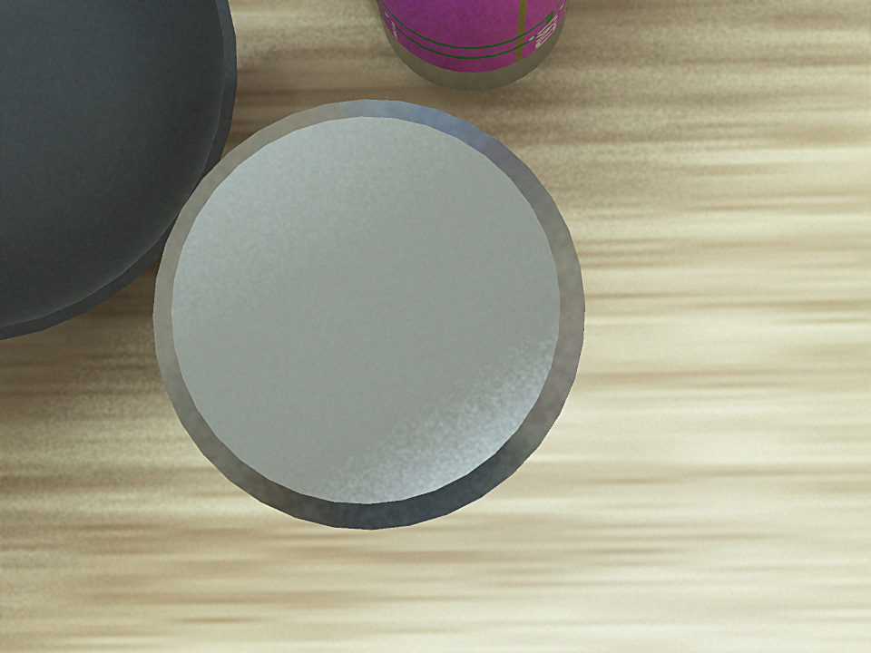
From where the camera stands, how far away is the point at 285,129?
0.168 metres

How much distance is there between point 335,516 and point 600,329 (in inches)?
5.38

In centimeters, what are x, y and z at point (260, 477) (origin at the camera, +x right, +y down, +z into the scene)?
(-2.6, 2.2, 16.1)

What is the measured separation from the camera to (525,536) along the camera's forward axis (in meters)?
0.278

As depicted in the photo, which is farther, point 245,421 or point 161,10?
point 161,10

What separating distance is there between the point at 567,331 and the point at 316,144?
4.7 centimetres

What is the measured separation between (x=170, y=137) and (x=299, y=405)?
14.6 cm

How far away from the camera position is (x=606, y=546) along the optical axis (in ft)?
0.907

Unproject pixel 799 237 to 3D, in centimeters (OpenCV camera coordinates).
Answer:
(9.4, -2.3, 28.3)

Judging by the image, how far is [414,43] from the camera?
0.268 m

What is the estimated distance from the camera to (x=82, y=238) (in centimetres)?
28.5

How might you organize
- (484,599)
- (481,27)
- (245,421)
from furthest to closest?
1. (484,599)
2. (481,27)
3. (245,421)

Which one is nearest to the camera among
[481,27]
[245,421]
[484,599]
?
[245,421]

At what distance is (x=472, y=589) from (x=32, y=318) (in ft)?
0.413

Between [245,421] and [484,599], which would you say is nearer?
[245,421]

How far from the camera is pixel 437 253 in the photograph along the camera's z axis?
163 mm

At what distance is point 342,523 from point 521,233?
5.1cm

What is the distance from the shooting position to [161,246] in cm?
25.6

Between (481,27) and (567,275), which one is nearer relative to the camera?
(567,275)

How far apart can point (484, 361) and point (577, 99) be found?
0.148m

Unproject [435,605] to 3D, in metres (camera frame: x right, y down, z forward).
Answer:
(0.000, 0.070, 0.277)

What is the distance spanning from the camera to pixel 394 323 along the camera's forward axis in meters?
0.162

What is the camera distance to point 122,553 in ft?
0.925
